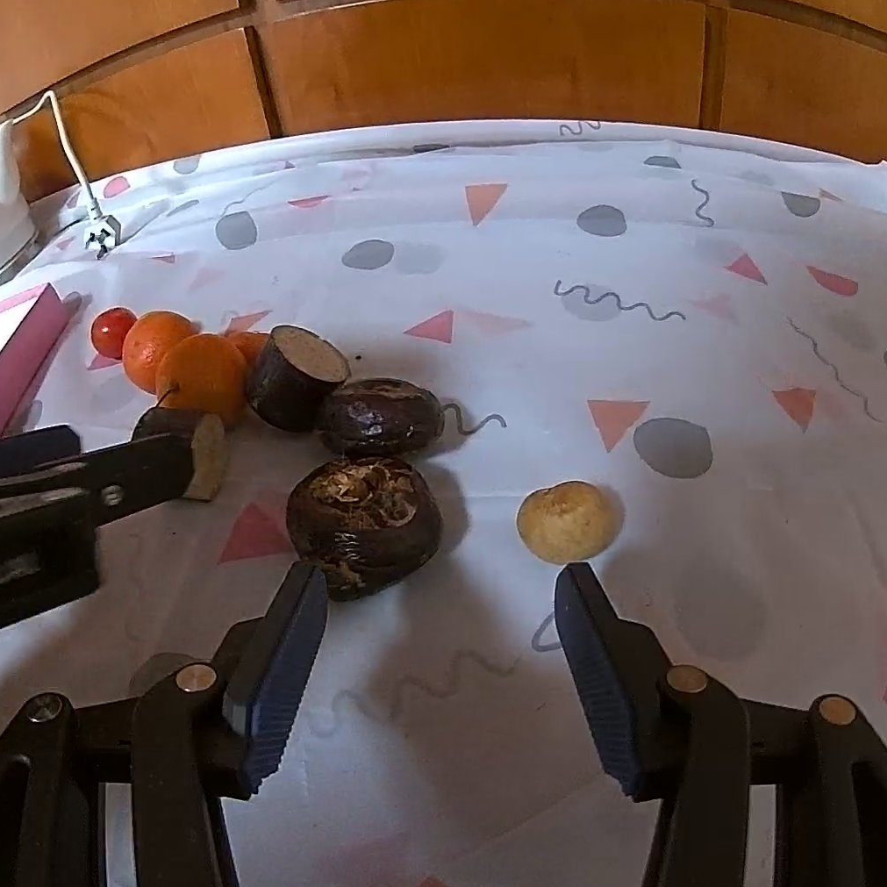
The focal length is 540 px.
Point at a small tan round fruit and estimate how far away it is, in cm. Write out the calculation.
Pixel: (565, 523)
Endpoints: (521, 537), (613, 508)
Span in pixels = sqrt((613 - 521)^2 + (537 - 508)^2) = 96 px
Real span: about 2.8 cm
Distance from the camera = focal length * real span / span in pixels = 540 * 2.8 / 96 = 15.8 cm
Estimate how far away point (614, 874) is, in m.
0.09
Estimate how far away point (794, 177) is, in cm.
34.1
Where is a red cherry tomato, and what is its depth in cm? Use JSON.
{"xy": [111, 325], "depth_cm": 24.9}
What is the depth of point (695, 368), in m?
0.21
